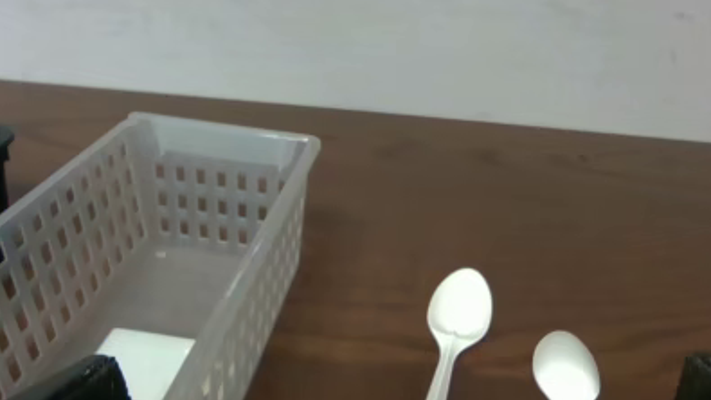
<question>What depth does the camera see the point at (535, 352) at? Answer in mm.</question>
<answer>338 millimeters</answer>
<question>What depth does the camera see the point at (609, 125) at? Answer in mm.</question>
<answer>607 millimeters</answer>
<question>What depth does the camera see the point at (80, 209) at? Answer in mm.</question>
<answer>326 millimeters</answer>
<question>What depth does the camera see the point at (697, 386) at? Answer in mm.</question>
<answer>87 millimeters</answer>
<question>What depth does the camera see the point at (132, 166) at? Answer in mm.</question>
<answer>372 millimeters</answer>
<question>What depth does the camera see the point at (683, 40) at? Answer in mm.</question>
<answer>552 millimeters</answer>
